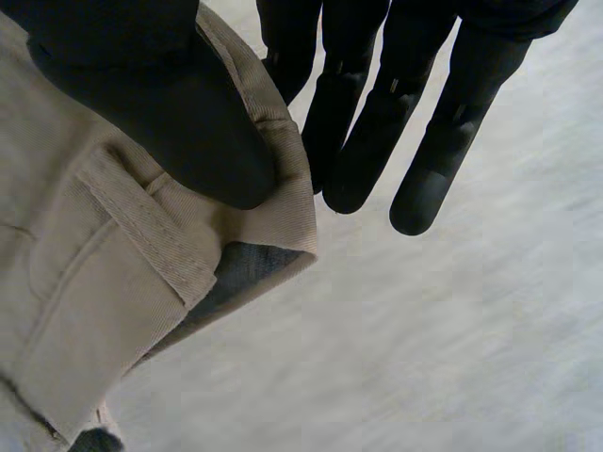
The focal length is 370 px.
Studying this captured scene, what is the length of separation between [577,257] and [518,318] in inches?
5.76

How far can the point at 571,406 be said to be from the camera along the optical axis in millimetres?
523

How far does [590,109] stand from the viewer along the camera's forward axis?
2.092 ft

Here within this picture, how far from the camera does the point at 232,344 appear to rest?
476 millimetres

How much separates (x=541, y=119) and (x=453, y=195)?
222 mm

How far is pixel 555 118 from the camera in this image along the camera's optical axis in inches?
24.52

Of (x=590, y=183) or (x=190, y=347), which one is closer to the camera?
(x=190, y=347)

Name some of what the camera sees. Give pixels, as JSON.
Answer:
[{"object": "beige cloth", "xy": [113, 282]}]

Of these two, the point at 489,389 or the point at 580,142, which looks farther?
the point at 580,142

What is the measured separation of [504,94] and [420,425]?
534 mm

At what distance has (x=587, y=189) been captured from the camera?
0.603 meters

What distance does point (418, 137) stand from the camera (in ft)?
1.899

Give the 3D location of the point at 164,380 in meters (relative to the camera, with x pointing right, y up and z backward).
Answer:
(-0.165, -0.196, -0.456)

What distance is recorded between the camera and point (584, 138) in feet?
2.044

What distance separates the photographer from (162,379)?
456 mm

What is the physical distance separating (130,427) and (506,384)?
0.499 metres

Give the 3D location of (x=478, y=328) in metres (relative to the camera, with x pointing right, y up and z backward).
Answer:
(0.257, -0.150, -0.527)
